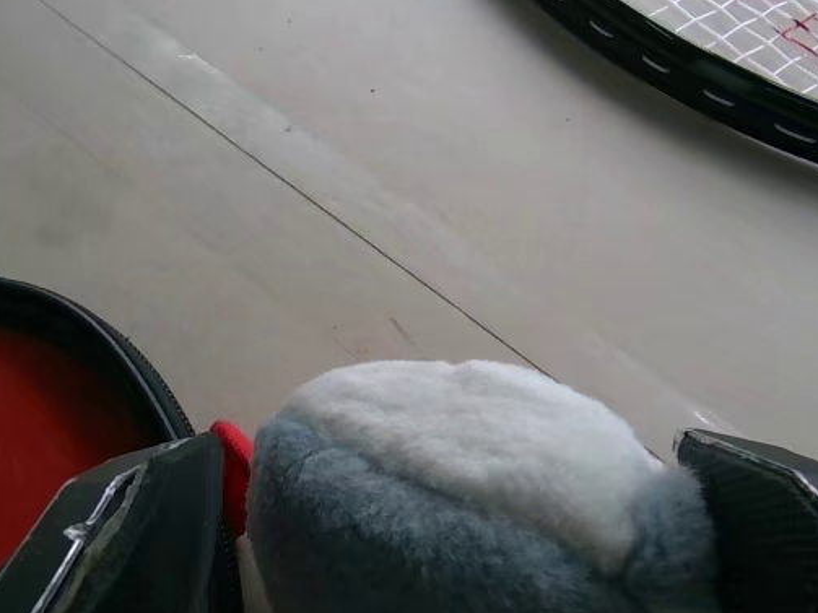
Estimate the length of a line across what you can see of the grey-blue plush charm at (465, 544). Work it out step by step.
Actual span ≈ 6.2 cm
Endpoints: (254, 544), (713, 544)
Span in the image = 713 − 254 = 459 px
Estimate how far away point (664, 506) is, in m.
0.083
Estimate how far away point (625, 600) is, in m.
0.077
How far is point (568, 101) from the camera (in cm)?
22.3
